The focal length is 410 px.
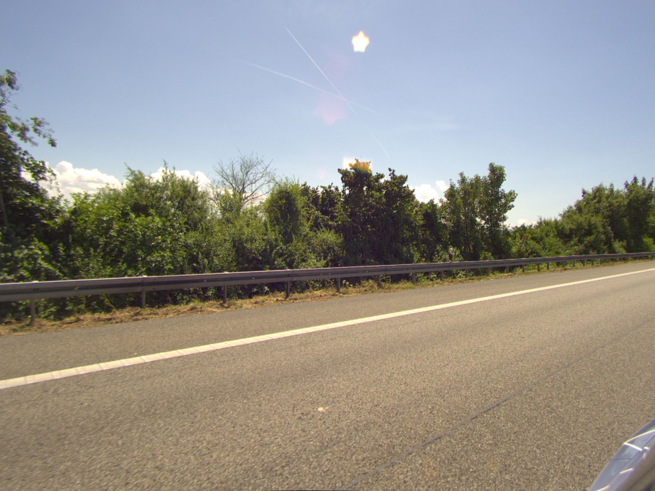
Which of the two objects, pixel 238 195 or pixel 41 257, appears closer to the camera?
pixel 41 257

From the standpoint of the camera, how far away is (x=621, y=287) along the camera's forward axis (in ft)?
45.1

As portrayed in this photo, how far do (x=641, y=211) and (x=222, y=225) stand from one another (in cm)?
5558

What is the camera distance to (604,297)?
11214mm

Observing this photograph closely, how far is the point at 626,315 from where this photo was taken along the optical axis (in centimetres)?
841

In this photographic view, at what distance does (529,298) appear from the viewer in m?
10.9

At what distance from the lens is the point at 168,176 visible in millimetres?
12629

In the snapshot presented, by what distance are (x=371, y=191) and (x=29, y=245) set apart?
13544 millimetres

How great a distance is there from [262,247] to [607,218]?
137 ft

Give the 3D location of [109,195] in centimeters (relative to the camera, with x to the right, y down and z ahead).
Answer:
(-637, -140, 1157)

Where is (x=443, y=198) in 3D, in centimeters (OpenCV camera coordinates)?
(698, -272, 2478)

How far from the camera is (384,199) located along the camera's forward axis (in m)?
18.1

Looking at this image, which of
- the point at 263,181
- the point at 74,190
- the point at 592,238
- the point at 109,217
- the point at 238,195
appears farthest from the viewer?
the point at 592,238

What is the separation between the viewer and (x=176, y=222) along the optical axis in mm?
12029

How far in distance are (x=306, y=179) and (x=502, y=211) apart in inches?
601

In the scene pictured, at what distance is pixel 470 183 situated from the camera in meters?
23.8

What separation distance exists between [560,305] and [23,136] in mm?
13868

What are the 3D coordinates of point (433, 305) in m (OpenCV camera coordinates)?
(2.60, 1.42, 10.10)

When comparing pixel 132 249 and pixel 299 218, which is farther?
pixel 299 218

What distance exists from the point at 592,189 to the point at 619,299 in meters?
45.6

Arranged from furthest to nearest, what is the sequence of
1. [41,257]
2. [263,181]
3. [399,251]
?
[399,251], [263,181], [41,257]

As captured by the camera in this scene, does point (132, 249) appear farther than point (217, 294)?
No

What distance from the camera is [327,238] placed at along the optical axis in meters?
16.5
